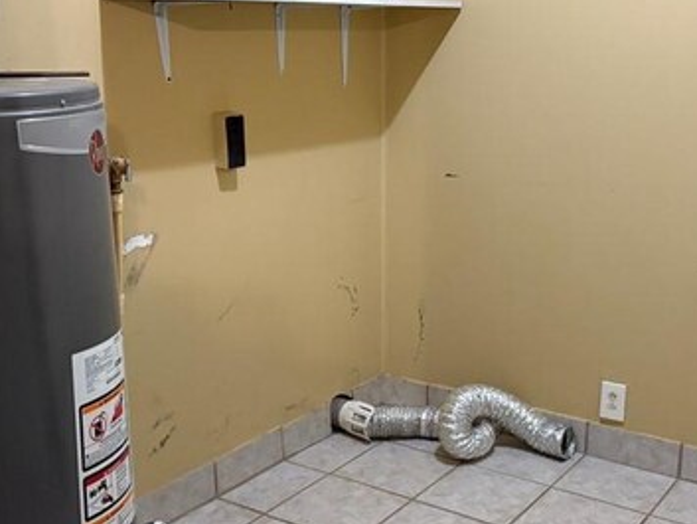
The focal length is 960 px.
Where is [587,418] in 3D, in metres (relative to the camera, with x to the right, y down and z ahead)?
(0.74, 0.48, 2.94)

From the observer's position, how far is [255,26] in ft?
8.70

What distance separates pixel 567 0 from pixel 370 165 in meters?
0.81

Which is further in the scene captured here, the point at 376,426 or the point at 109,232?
the point at 376,426

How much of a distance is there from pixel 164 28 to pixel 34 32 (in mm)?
349

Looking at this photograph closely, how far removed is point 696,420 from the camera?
108 inches

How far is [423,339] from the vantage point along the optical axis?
325 cm

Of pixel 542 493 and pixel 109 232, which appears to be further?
pixel 542 493

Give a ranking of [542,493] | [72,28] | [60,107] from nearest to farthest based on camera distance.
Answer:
1. [60,107]
2. [72,28]
3. [542,493]

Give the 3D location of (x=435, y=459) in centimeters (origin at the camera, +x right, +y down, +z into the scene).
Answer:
(27, 61, 294)

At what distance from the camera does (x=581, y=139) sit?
2772mm

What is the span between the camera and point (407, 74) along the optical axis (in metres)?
3.09

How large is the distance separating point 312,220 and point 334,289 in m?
0.26

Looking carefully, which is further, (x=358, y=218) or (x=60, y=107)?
(x=358, y=218)

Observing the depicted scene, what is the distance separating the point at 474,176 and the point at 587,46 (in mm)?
531

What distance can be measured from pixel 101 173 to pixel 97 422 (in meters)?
0.39

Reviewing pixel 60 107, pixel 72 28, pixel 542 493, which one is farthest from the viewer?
pixel 542 493

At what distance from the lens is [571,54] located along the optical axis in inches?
108

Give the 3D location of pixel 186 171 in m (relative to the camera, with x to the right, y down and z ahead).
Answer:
(-0.41, -0.23, 2.50)

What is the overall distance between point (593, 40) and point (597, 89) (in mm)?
136

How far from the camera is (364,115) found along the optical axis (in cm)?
309

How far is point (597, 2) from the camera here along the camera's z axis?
267 cm

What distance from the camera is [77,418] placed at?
152 centimetres
